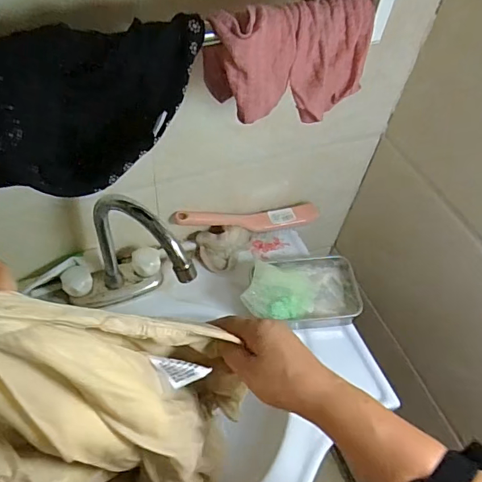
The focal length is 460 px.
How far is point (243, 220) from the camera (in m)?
0.684
